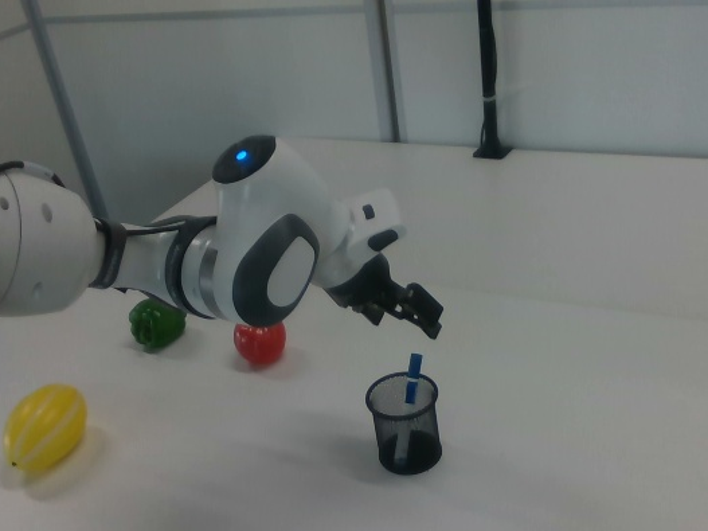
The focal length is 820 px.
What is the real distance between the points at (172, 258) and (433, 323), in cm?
30.7
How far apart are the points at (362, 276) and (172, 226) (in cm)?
20.6
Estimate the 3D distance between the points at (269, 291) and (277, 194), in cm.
9.1
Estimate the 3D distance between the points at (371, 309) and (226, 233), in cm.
31.4
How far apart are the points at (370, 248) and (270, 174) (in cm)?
15.0
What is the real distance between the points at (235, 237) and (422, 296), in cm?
25.2
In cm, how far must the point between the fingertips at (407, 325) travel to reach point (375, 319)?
4.6
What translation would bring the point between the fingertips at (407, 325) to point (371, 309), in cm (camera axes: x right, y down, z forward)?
-4.6, -2.0, 0.9
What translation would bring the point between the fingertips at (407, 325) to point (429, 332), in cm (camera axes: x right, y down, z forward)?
2.4, 0.8, -4.7
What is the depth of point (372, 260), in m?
0.895
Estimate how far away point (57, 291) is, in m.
0.598
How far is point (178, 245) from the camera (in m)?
0.801
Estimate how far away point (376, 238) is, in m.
0.853
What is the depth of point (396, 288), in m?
0.933
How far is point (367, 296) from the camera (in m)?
0.910
